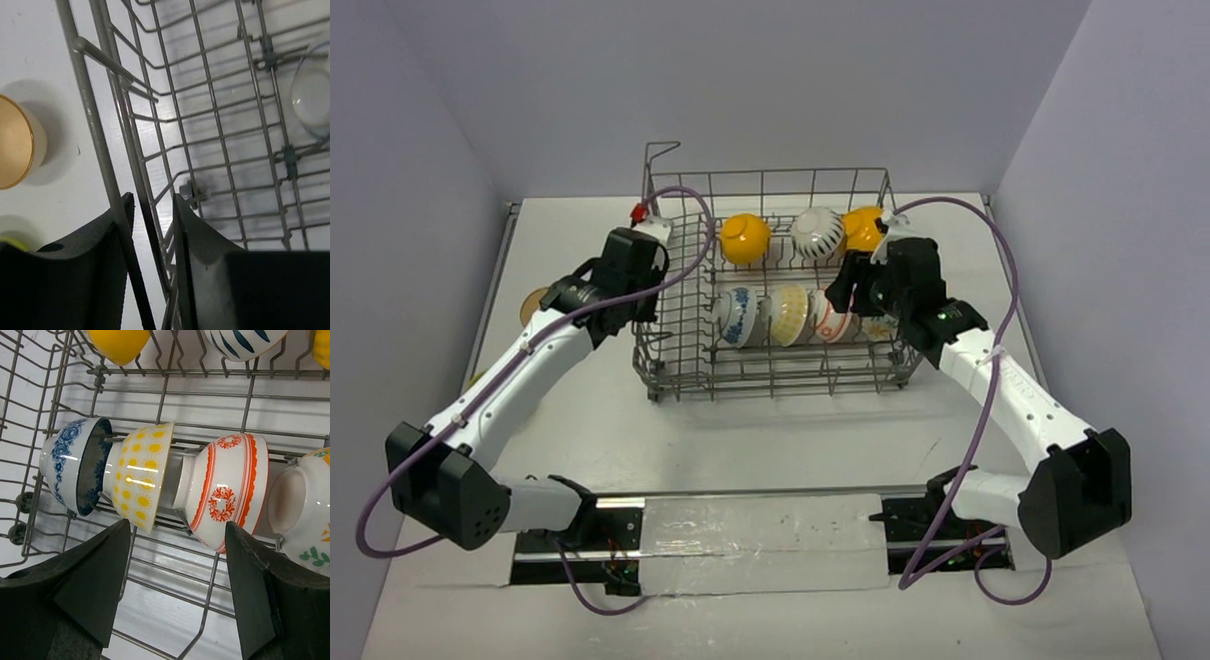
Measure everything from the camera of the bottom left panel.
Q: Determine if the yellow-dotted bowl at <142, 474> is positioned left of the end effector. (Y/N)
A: Y
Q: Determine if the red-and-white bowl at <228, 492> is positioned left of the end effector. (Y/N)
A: N
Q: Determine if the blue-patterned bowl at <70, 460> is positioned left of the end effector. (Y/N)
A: Y
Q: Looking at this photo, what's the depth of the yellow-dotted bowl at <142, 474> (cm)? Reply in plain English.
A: 23.0 cm from the camera.
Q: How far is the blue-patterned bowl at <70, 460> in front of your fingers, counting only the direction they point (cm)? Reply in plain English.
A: Roughly 11.1 cm ahead of the tips.
